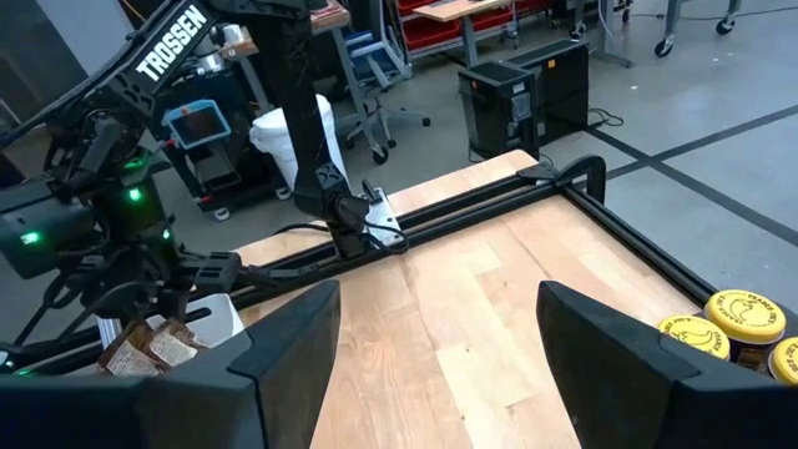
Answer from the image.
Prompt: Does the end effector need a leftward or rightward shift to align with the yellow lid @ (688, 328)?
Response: right

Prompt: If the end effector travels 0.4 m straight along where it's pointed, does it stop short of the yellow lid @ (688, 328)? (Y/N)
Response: N

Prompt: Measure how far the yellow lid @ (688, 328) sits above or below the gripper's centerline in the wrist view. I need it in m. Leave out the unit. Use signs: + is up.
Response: -0.137

